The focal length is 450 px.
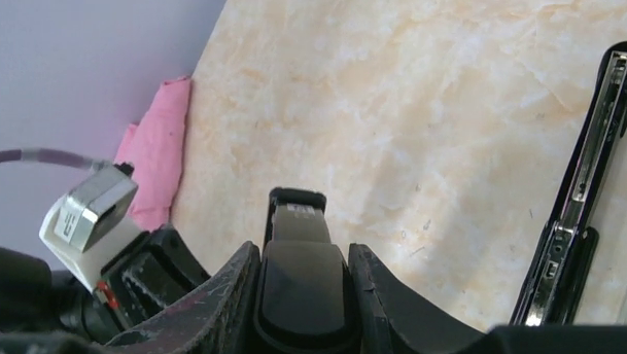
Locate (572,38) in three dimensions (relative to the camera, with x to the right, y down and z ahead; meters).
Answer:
(0.216, -0.115, 0.367)

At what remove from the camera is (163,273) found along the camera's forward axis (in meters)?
0.297

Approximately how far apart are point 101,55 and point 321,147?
0.406 meters

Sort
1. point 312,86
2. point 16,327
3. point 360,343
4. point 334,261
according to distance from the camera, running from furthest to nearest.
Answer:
point 312,86, point 16,327, point 334,261, point 360,343

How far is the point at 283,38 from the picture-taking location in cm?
61.5

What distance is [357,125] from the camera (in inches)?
19.40

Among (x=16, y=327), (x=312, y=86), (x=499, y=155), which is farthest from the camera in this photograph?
(x=312, y=86)

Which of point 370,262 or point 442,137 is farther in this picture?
point 442,137

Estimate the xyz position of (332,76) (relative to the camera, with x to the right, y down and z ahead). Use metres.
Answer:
(0.022, -0.120, 0.538)

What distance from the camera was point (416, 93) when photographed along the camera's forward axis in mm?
454

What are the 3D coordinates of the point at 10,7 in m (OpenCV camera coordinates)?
(-0.401, -0.224, 0.597)

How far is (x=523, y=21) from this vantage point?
1.308ft

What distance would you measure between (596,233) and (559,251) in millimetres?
37

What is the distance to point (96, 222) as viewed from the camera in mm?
257

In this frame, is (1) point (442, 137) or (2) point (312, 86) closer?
(1) point (442, 137)

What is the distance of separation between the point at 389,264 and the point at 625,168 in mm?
209

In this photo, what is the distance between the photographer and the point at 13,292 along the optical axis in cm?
29.0

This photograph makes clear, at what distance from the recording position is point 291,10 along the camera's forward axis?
0.618m

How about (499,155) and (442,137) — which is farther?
(442,137)

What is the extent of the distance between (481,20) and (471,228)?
0.664 ft

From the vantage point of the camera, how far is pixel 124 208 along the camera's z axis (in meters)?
0.289

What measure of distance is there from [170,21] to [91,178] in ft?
1.790

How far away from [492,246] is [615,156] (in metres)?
0.113
